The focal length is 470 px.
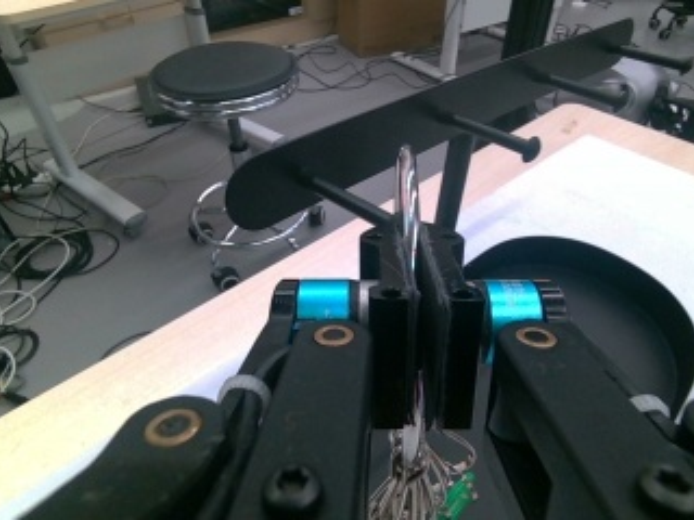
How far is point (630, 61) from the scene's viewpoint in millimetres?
1691

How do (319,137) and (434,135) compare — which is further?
(434,135)

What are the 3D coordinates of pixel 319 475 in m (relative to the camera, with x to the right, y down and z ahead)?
(-0.003, 0.022, 0.049)

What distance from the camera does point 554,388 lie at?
2.37 inches

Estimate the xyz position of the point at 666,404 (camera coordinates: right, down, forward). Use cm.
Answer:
(19.8, 8.9, 28.1)

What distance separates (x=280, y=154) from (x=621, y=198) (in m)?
0.42

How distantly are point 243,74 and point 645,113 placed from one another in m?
1.55

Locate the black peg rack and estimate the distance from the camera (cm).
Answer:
(428, 120), 17.3 cm

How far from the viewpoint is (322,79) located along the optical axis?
221.2 centimetres

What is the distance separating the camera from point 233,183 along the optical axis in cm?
13.4

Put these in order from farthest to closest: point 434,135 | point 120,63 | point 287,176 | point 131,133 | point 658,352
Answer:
point 131,133 → point 120,63 → point 658,352 → point 434,135 → point 287,176

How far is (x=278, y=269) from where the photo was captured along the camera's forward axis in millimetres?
401

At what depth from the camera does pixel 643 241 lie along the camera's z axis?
0.40 m

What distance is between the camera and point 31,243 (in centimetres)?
134.8

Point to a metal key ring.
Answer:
(408,196)

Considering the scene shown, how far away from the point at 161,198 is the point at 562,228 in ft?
4.57

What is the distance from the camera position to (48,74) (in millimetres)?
1402

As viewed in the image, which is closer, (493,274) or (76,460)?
(76,460)

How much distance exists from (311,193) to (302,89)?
210.9cm
